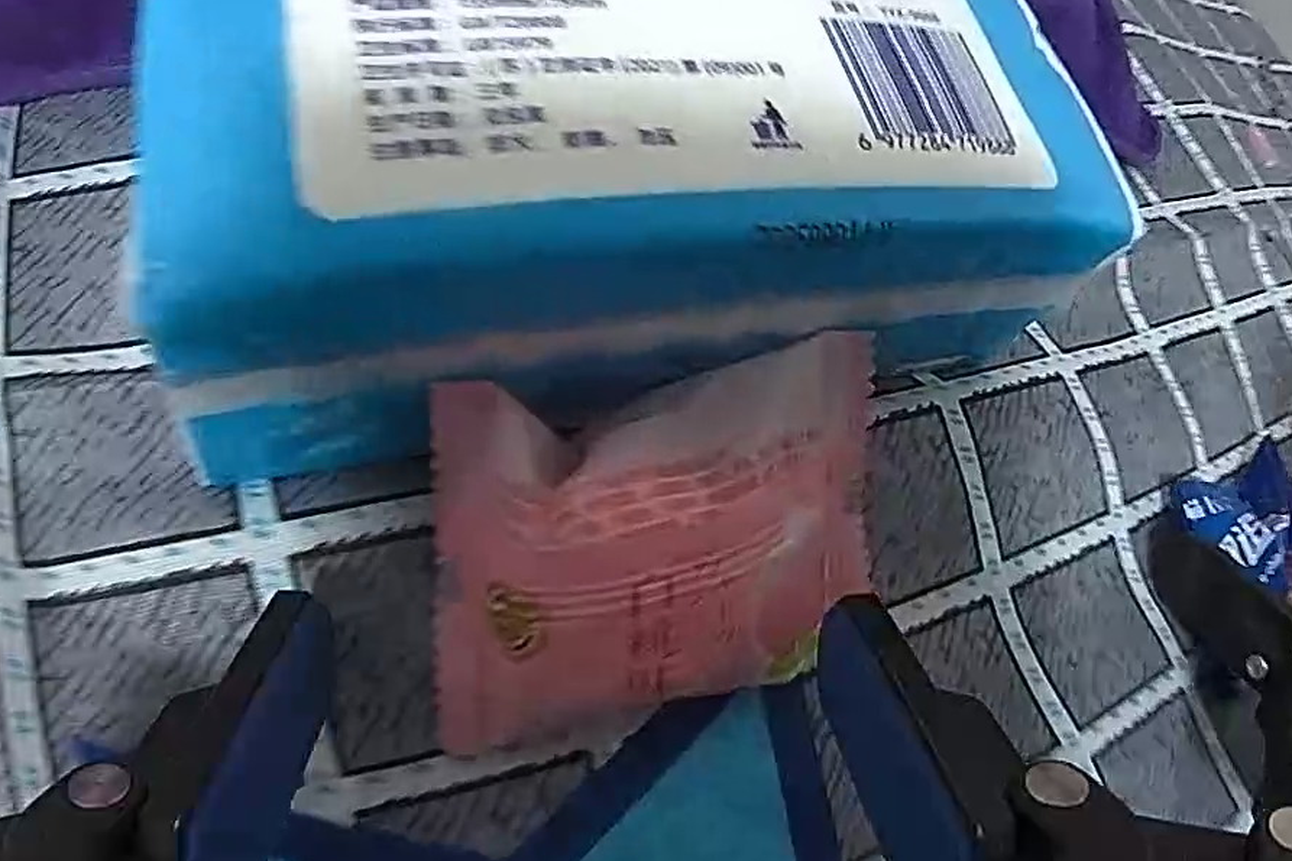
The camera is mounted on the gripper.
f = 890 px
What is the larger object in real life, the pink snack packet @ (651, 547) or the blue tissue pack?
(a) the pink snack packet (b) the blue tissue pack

(b) the blue tissue pack

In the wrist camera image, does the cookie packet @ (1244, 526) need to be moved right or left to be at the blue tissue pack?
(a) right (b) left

(b) left

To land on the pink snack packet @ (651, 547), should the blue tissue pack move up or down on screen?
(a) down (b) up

(a) down

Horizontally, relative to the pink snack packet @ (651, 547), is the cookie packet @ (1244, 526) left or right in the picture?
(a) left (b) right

(b) right

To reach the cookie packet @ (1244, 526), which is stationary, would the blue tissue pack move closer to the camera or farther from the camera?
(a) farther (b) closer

(a) farther

